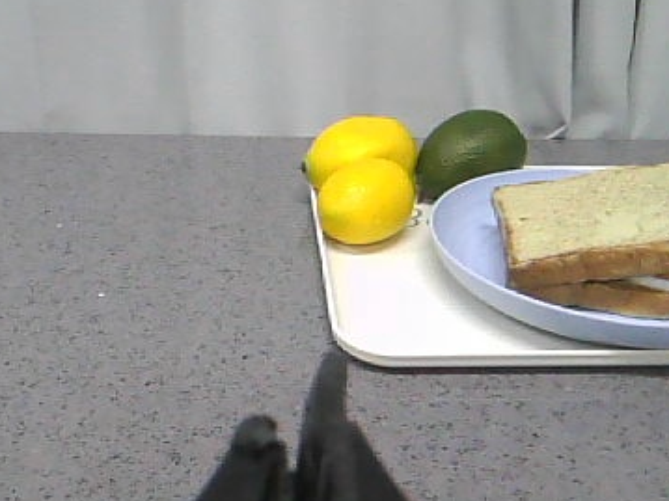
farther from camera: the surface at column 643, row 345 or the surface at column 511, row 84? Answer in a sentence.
Of the two, the surface at column 643, row 345 and the surface at column 511, row 84, the farther is the surface at column 511, row 84.

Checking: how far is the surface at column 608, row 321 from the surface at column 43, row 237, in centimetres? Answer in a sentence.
distance from the surface at column 608, row 321 to the surface at column 43, row 237 is roughly 37 cm

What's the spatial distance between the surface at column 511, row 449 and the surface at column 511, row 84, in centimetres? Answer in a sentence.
Measured in 3D, the distance from the surface at column 511, row 449 to the surface at column 511, row 84 is 45 cm.

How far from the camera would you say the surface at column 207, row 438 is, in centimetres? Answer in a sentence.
Seen from the camera, the surface at column 207, row 438 lies at a depth of 44 cm.

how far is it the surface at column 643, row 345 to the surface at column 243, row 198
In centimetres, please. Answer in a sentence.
From the surface at column 643, row 345 to the surface at column 243, row 198 it is 32 cm.

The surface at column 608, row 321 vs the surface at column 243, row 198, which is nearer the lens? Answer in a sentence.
Looking at the surface at column 608, row 321 and the surface at column 243, row 198, what sits nearer the lens is the surface at column 608, row 321.

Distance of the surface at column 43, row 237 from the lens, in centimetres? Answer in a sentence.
Relative to the camera, the surface at column 43, row 237 sits at a depth of 62 cm.

